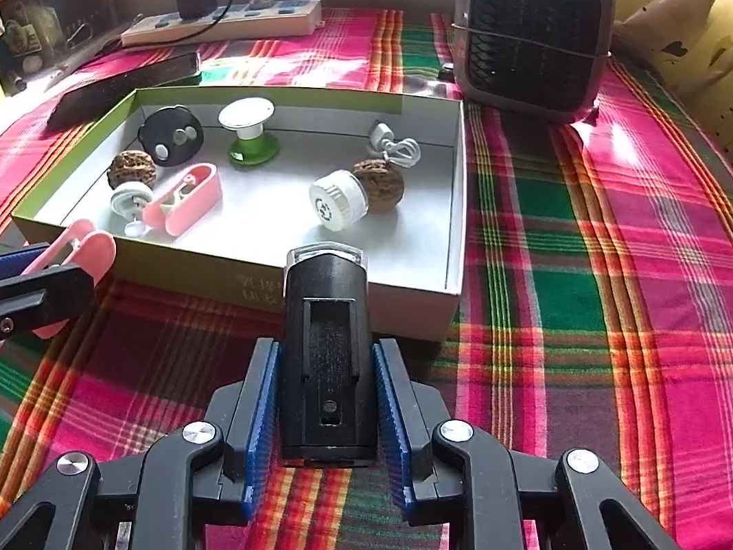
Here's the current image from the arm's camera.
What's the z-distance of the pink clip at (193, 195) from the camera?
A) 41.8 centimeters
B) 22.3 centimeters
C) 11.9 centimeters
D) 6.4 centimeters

B)

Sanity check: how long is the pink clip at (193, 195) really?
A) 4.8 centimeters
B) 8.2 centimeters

A)

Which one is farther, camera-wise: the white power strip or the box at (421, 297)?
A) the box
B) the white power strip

B)

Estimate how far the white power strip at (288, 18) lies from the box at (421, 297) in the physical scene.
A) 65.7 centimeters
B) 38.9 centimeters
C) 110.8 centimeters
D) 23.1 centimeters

B)

